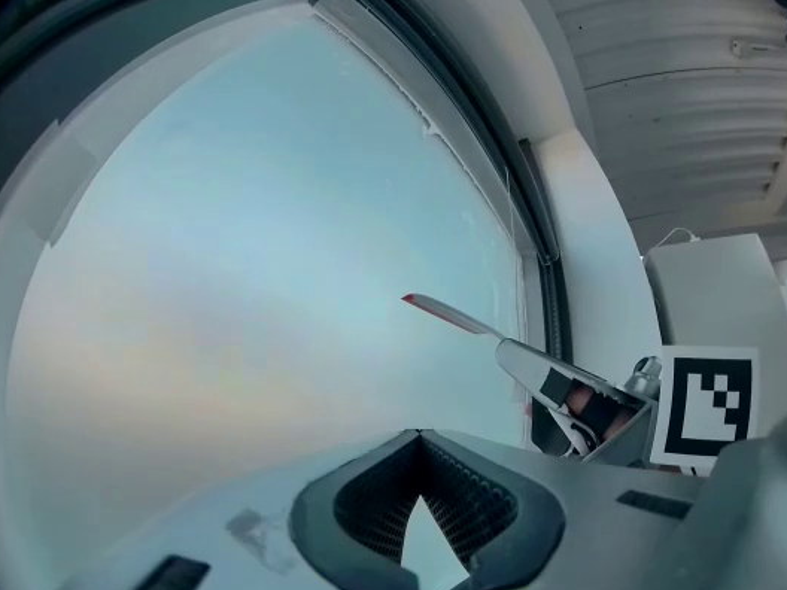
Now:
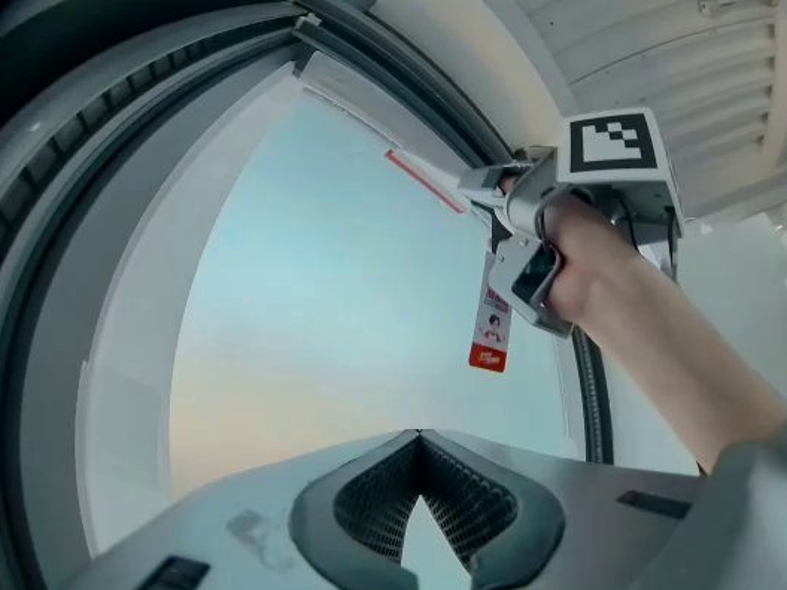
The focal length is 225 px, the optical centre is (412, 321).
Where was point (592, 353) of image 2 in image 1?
[562, 336]
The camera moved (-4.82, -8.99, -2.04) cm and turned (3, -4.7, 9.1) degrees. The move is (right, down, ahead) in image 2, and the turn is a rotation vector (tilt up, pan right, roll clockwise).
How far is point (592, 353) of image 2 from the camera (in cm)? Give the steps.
In image 1: (562, 336)
Lens distortion: too large to triangulate
Depth ≈ 53.0 cm
